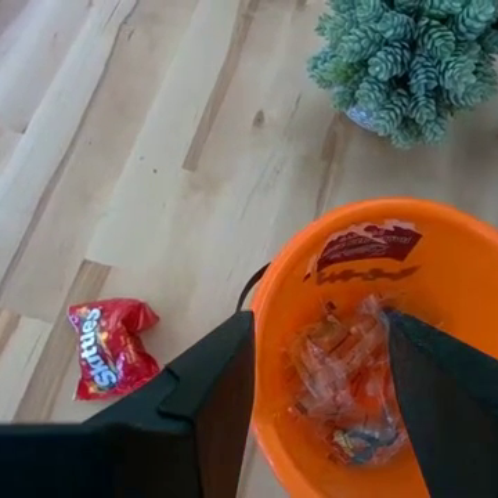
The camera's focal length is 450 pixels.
Q1. Would pushing the crinkled red candy packet at (x=118, y=365) toward the gripper mean moving it leftward in the camera's view?
A1. No

Q2. From the camera's perspective, if the gripper moves sideways to knock the crinkled red candy packet at (x=118, y=365) aside, is the gripper side farthest from the crinkled red candy packet at (x=118, y=365) its right or left?
A2. Right

